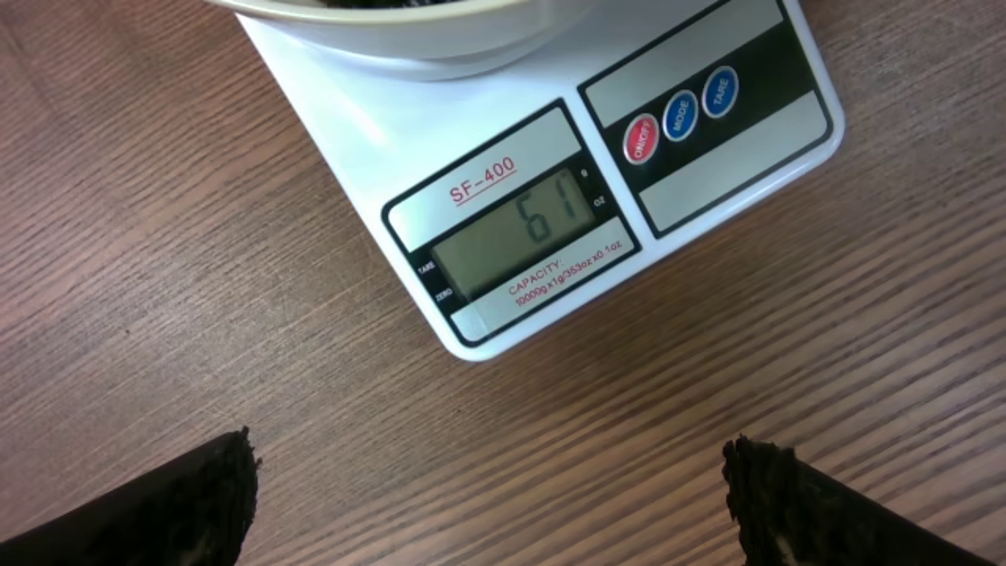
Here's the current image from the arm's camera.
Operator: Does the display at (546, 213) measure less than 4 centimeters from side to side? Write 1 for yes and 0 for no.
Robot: 1
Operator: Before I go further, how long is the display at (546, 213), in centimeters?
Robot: 5.0
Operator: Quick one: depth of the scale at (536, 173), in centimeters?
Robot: 16.1
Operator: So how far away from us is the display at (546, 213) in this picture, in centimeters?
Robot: 16.4
